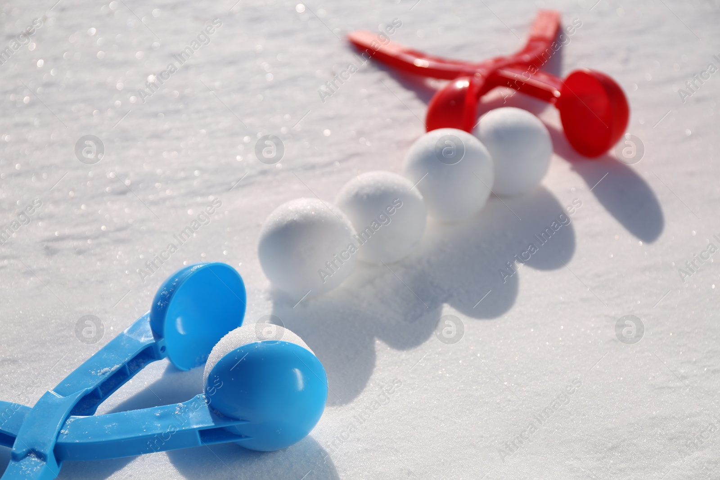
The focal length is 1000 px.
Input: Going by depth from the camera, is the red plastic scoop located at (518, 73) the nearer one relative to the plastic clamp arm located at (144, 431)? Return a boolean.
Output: False
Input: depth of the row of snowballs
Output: Approximately 72.4 centimetres.
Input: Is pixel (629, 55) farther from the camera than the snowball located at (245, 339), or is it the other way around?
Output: Pixel (629, 55).
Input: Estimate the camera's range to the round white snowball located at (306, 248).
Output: Approximately 68.9 centimetres.
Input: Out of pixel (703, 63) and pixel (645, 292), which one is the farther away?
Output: Pixel (703, 63).
